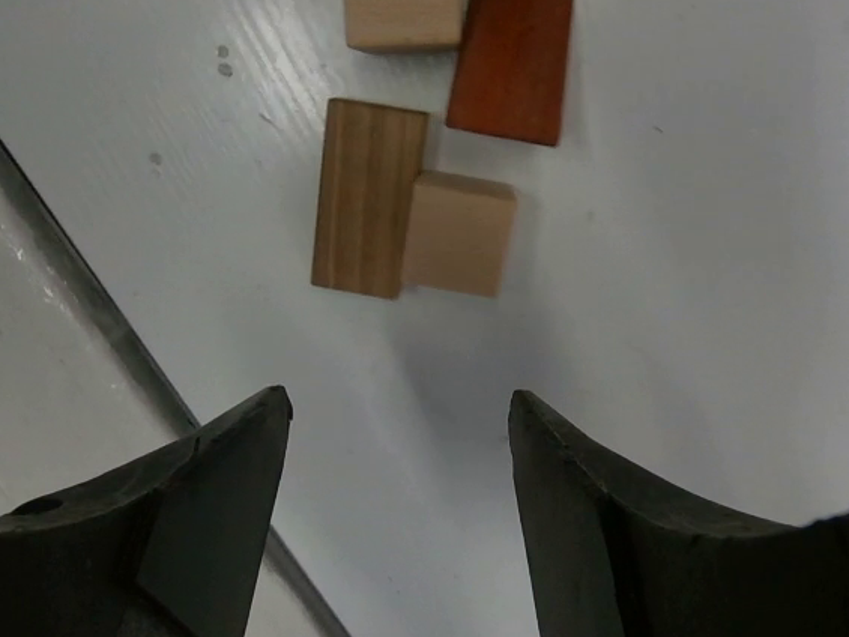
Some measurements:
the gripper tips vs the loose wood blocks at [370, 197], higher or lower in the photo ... Lower
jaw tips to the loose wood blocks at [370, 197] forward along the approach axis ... 6.7 centimeters
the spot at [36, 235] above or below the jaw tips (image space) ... Above
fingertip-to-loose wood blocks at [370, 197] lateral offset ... Left: 1.0 centimeters
